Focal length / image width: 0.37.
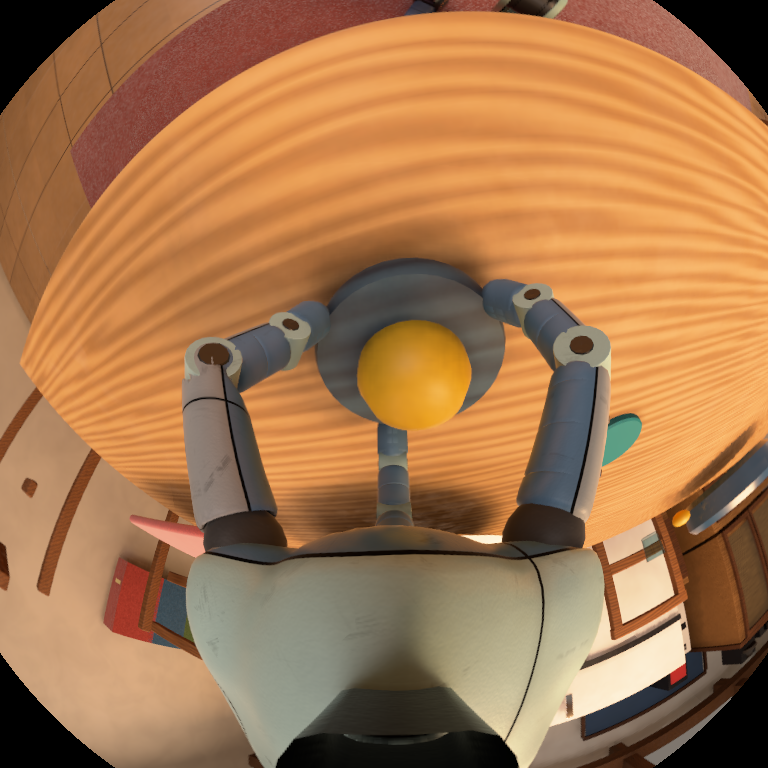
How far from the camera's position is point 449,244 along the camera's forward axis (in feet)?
0.380

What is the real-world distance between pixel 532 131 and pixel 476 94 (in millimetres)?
29

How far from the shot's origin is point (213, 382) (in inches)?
2.50

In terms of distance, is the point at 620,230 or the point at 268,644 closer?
the point at 268,644

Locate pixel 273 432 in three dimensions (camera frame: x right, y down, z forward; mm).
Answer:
(-86, 38, 207)

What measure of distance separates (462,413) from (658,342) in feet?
0.571

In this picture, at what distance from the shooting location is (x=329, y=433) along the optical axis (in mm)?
206

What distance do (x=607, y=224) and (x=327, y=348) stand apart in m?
0.161

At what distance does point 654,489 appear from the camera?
379 mm

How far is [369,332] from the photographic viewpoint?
12.1cm

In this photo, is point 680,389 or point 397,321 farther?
point 680,389

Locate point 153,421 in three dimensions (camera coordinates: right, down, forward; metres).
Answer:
(-0.220, 0.036, 0.205)

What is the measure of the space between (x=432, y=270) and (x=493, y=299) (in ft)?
0.089

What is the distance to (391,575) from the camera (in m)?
0.023

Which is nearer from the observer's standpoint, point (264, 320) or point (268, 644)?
point (268, 644)

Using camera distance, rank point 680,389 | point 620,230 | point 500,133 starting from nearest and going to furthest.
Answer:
point 500,133 → point 620,230 → point 680,389

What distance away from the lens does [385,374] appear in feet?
0.353

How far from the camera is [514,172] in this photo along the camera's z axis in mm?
90

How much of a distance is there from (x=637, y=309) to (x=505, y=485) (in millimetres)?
216

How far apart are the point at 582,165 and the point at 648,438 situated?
0.324 meters

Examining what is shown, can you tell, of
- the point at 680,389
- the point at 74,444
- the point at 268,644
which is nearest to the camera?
the point at 268,644

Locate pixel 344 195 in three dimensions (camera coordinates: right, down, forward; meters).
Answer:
(-0.017, -0.080, 0.101)

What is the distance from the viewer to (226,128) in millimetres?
73
